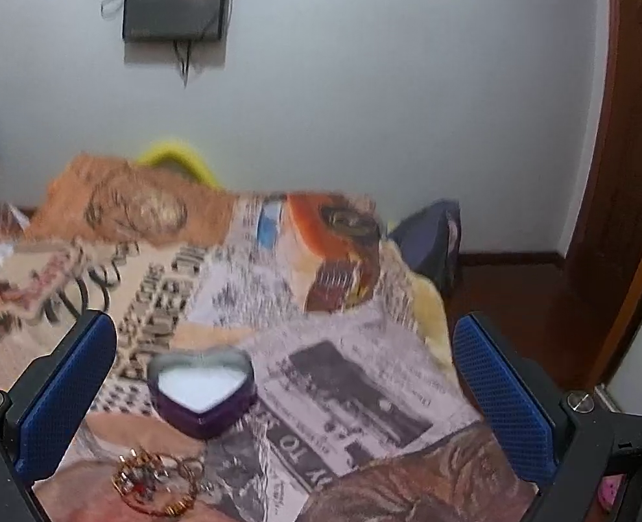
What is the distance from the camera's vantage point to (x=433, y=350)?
2.022 ft

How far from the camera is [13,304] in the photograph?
0.45m

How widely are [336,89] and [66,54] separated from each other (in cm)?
113.9

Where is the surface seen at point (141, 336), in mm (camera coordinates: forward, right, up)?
(433, -207, -94)

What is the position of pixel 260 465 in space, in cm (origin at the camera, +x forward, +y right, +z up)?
(29.4, -4.5, -16.8)

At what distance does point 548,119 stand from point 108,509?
213.4cm

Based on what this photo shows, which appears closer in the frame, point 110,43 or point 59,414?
point 59,414

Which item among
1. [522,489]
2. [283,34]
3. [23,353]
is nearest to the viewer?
[522,489]

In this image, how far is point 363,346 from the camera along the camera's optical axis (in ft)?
1.50

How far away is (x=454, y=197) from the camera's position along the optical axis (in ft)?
5.89

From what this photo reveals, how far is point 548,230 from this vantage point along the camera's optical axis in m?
2.00

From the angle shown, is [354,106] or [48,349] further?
[354,106]

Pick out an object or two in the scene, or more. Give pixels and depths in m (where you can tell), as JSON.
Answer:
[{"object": "wooden door", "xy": [631, 113]}, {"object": "newspaper-print blanket", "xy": [340, 399], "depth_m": 0.375}]

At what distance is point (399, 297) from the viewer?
668mm

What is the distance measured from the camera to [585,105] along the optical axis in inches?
66.08

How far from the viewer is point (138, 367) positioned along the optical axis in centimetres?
38.8

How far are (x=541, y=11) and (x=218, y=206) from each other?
1740 mm

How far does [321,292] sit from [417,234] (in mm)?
1081
